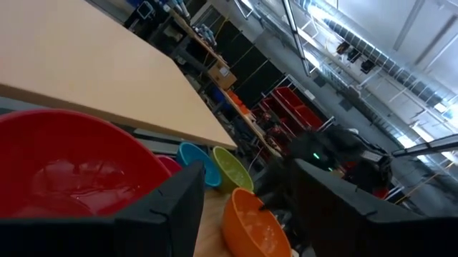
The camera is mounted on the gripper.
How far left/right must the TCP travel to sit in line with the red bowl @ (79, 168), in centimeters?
22.3 cm left
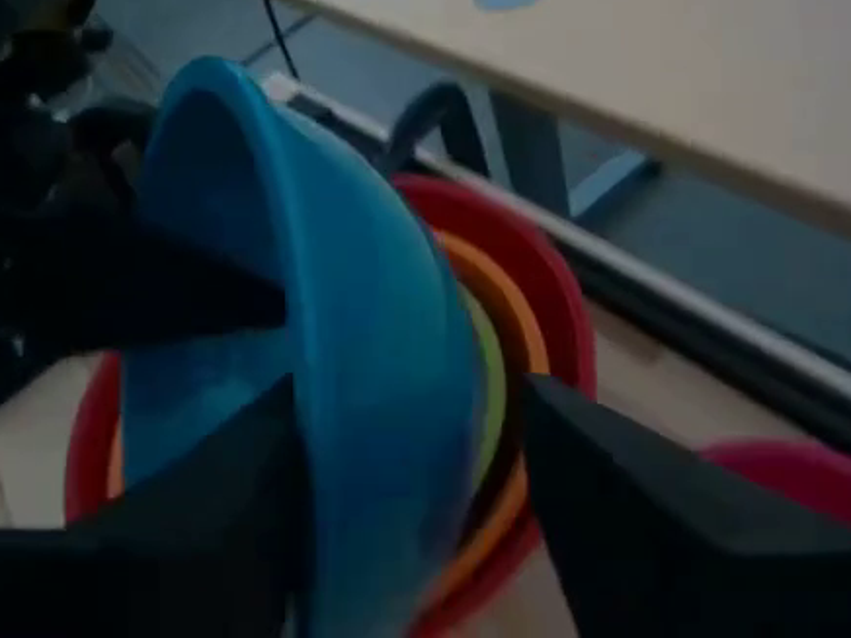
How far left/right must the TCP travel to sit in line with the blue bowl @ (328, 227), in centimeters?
1.4 cm left
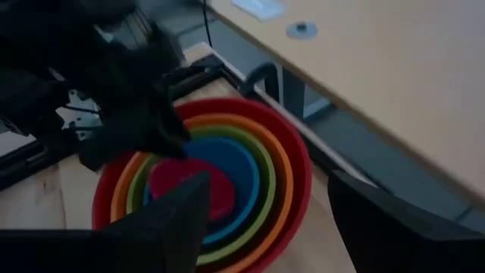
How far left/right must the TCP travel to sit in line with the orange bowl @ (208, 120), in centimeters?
6.4 cm left
